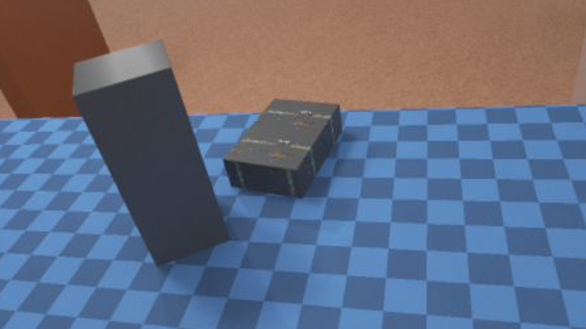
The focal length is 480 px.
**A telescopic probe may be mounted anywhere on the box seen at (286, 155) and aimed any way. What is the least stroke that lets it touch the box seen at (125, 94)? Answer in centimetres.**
Approximately 3 cm

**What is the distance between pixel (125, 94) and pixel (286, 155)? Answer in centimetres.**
Approximately 22 cm

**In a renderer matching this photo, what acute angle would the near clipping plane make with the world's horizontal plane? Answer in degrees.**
Approximately 54 degrees

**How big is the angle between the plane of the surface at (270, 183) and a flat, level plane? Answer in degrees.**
Approximately 90 degrees

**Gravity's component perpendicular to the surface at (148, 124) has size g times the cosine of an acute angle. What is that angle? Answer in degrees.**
Approximately 90 degrees

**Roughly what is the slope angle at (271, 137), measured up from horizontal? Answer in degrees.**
Approximately 0 degrees

